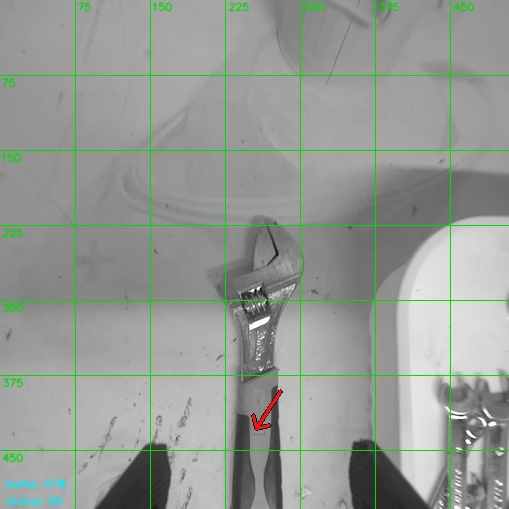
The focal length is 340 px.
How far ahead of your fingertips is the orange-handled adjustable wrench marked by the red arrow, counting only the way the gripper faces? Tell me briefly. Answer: 7 cm in the pointing direction.
